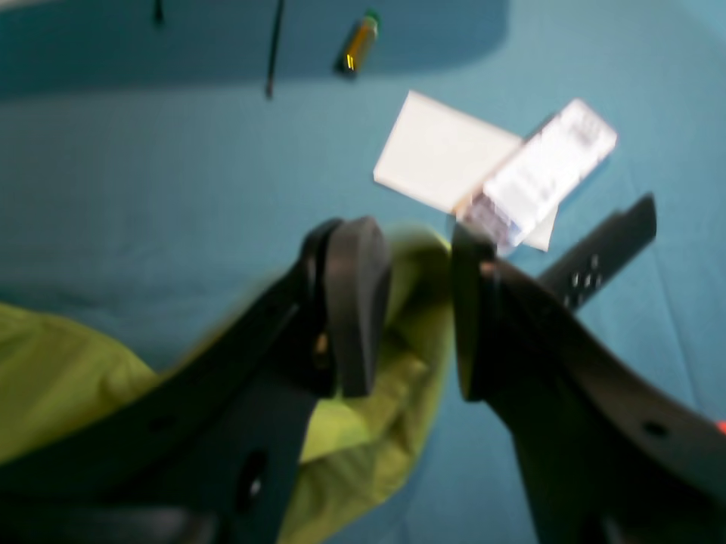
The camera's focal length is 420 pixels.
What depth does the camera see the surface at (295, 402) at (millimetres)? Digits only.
87
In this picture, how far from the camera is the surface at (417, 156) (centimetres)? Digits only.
31.6
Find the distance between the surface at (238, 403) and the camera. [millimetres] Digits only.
66
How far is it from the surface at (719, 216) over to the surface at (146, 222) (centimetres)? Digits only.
43.5
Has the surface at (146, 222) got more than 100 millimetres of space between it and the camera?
yes
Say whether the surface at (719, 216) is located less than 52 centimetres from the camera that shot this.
yes
